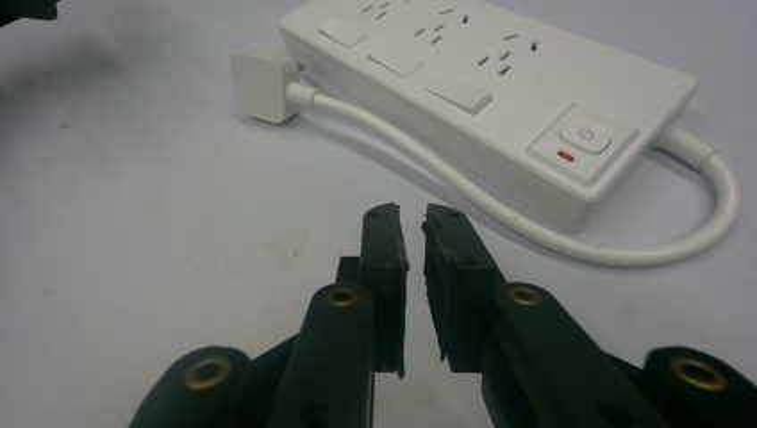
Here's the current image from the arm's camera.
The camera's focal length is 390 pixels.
gripper opening for the power button at (582, 132): 18mm
distance between the power button at (582, 132) and the power strip at (540, 107): 23mm
